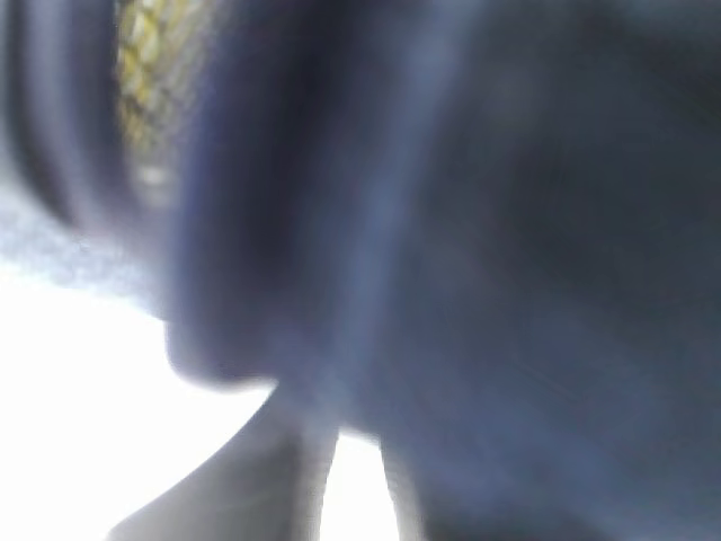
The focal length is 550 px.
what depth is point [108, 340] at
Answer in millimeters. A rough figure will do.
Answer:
208
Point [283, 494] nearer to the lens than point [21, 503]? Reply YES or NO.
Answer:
YES
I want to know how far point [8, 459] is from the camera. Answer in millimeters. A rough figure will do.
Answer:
217
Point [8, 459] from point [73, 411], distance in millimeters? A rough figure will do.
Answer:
37
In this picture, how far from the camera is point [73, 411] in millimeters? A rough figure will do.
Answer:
210
